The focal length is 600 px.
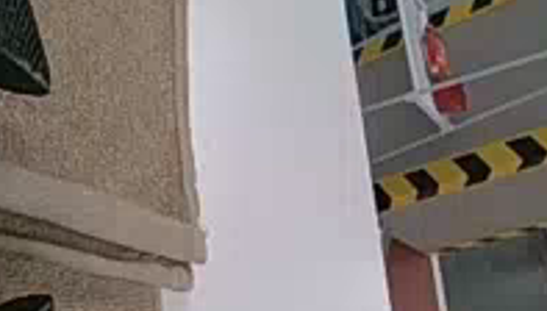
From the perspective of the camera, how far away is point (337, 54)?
1.649 ft

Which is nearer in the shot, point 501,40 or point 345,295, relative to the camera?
point 345,295

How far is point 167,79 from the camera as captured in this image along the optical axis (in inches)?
11.73

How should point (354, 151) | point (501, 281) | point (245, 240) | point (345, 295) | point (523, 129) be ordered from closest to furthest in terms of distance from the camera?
1. point (245, 240)
2. point (345, 295)
3. point (354, 151)
4. point (523, 129)
5. point (501, 281)

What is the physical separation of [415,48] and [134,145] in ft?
6.058

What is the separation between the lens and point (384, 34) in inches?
98.23

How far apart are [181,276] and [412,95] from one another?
1706mm

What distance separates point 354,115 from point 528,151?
1.693 metres

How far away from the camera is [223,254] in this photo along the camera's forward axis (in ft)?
0.998

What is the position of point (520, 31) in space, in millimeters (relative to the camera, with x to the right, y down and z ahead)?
(869, -433, 2153)

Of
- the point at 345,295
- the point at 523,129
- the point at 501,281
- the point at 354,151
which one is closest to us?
the point at 345,295

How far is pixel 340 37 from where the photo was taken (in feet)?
1.698

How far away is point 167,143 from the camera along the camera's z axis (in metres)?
0.283

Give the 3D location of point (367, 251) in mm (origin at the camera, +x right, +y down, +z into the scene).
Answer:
(68, 70, 434)

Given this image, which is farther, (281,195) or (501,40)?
(501,40)

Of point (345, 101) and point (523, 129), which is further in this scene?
point (523, 129)

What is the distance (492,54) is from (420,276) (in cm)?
115.6

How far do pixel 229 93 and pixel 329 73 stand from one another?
14.4 cm

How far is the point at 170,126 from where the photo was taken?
28.8 cm

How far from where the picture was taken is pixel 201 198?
30.3cm

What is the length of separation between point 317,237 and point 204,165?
10.6cm

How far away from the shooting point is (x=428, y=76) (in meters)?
2.024

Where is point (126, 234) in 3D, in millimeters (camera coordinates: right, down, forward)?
(-56, 30, 229)
